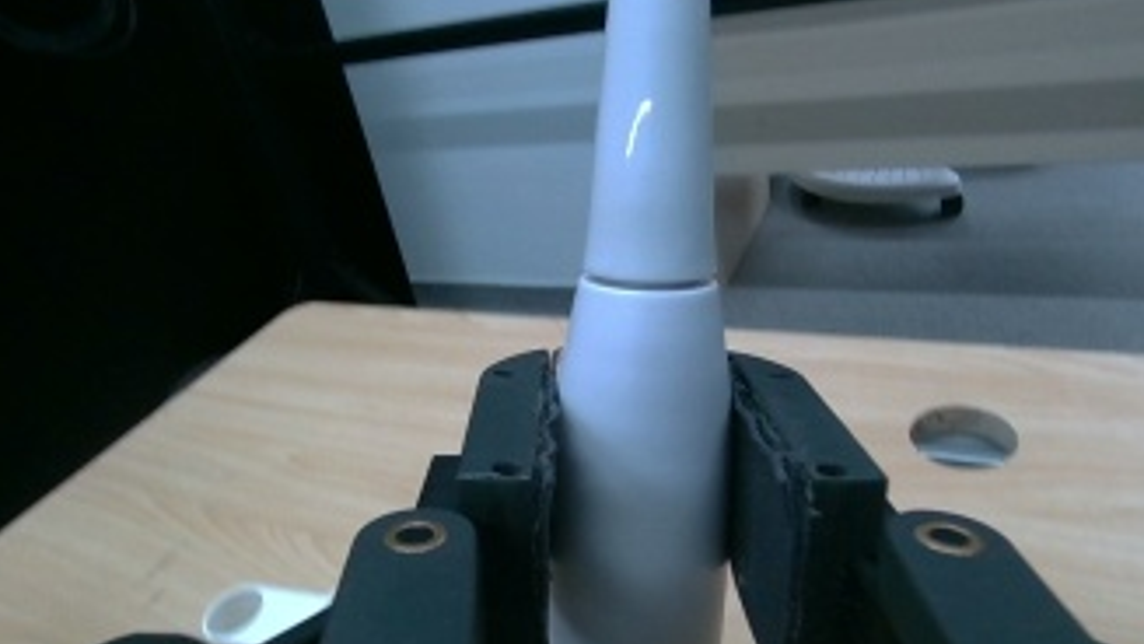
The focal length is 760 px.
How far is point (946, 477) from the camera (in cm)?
36.8
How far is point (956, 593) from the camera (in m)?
0.062
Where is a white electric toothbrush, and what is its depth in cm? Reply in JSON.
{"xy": [645, 376], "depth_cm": 8.7}
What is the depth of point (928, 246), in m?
1.668
